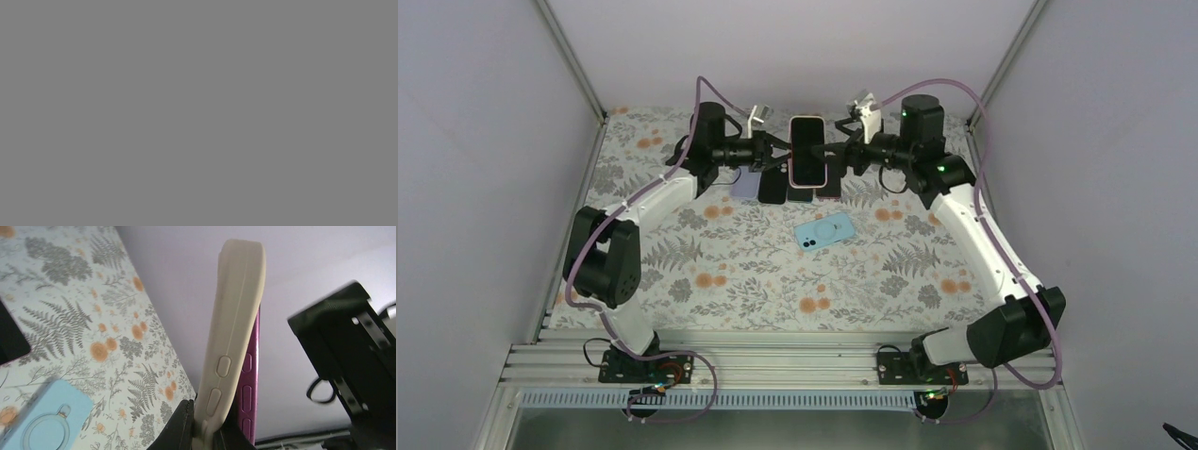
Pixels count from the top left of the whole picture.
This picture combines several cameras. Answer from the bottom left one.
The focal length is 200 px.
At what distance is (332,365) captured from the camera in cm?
18.9

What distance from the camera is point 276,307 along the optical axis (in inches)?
25.50

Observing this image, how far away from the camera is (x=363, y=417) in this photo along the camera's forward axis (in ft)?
0.579

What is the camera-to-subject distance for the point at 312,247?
1.875 ft

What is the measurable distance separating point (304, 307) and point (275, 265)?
0.160 m

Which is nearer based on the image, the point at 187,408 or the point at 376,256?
the point at 187,408

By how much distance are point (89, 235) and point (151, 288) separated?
0.254m

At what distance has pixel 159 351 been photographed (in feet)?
1.996

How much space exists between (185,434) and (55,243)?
47.1 centimetres

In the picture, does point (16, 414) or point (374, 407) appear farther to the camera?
point (16, 414)

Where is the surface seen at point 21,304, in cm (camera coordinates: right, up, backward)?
(-26.2, 4.8, -29.6)

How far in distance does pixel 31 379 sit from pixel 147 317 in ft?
1.170

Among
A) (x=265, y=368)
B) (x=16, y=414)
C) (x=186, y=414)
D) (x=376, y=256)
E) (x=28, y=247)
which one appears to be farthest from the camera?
(x=265, y=368)

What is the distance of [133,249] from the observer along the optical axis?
67.0 cm

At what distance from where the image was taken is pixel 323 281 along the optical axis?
596 millimetres

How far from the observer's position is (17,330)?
0.273 m

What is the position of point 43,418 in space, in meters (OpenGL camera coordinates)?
(-0.206, -0.108, -0.264)

